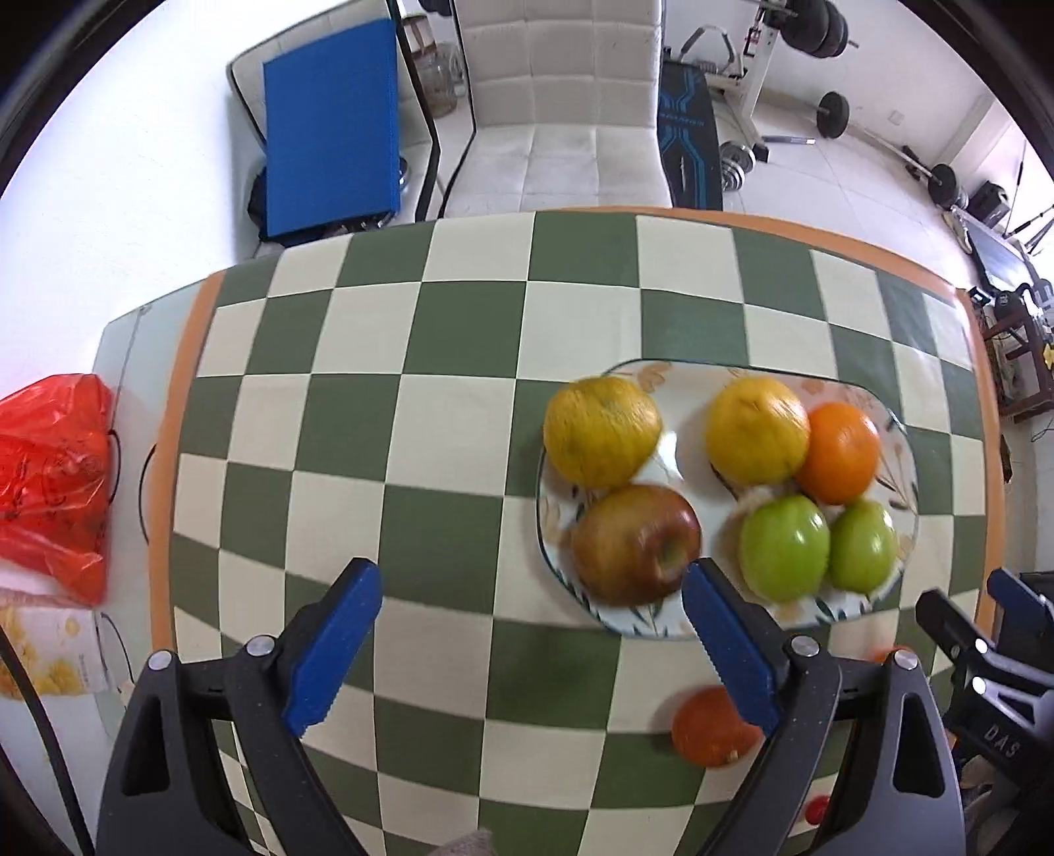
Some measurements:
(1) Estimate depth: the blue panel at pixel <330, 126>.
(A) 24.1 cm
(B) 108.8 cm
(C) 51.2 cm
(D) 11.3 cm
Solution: C
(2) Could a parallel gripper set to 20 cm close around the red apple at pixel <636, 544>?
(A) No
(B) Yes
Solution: B
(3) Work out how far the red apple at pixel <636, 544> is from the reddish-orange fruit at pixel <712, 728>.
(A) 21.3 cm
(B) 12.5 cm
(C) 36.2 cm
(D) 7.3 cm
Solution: B
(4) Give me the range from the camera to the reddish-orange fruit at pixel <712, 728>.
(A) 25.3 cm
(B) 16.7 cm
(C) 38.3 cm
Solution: B
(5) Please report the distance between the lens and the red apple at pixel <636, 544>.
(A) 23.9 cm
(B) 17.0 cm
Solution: B
